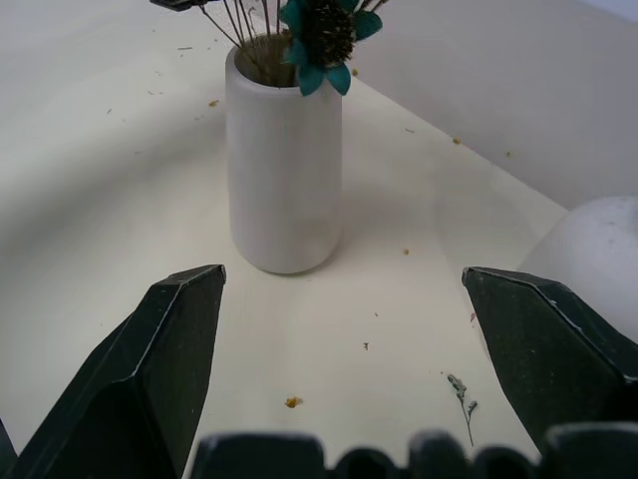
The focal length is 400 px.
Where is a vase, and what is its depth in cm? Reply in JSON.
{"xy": [282, 134], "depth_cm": 19.0}
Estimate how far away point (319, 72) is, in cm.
16.6
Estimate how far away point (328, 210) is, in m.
0.240
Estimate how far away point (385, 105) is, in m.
0.413
